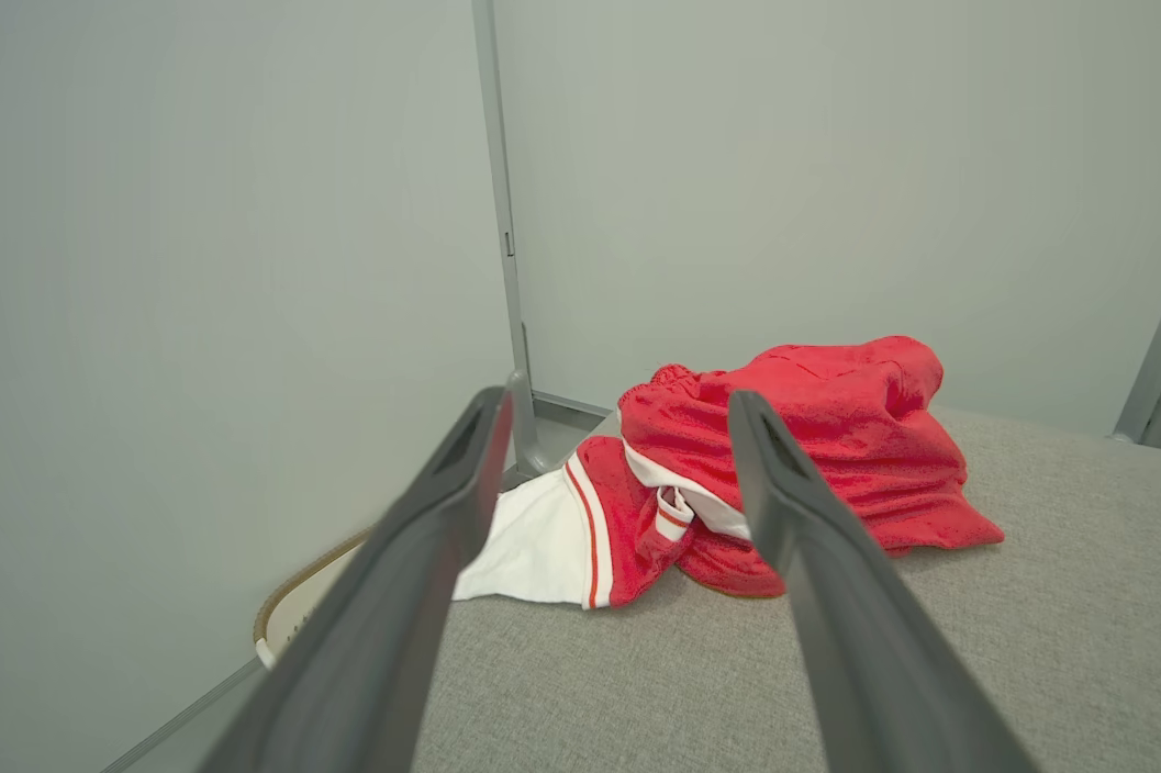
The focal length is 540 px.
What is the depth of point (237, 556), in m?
0.541
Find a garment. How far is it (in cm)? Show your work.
Location: (624, 514)
Endpoints: (695, 373), (733, 594)
Span in pixels = sqrt((733 - 695)**2 + (594 - 373)**2) = 224 px
True span ~ 14.6 cm
Depth = focal length * true span / span in pixels = 540 * 14.6 / 224 = 35.2 cm
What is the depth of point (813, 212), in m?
0.747
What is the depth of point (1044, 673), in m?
0.253
